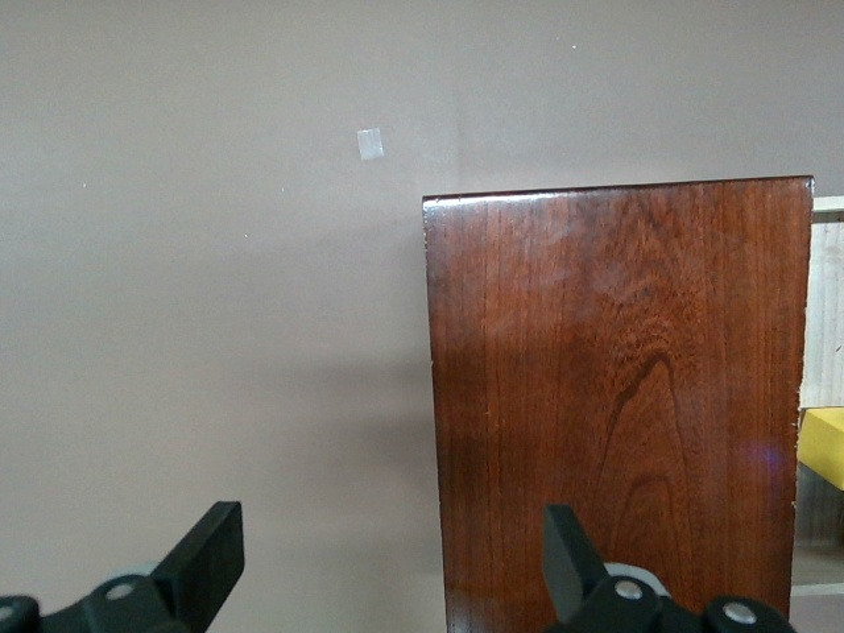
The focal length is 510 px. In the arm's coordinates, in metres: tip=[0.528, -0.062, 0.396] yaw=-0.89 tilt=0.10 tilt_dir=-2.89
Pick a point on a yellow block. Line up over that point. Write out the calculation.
Yellow block: at (822, 431)
Where the gripper would land: (432, 314)
Error right in the image ≈ 0.324 m
Error up in the image ≈ -0.077 m
Image right, in the arm's axes = (cos(yaw), sin(yaw)) = (cos(-0.89), sin(-0.89)) = (0.629, -0.777)
Image up, in the arm's axes = (-sin(yaw), cos(yaw)) = (0.777, 0.629)
Move = error right × image right + error up × image up = 0.324 × (0.629, -0.777) + (-0.077) × (0.777, 0.629) = (0.144, -0.300) m
Goal = tip + move = (0.528, -0.062) + (0.144, -0.300) = (0.672, -0.362) m
Distance to move = √(0.144² + (-0.300)²) = 0.333 m
Lined up before moving (within 0.02 m)? 0.333 ≥ 0.02, so no
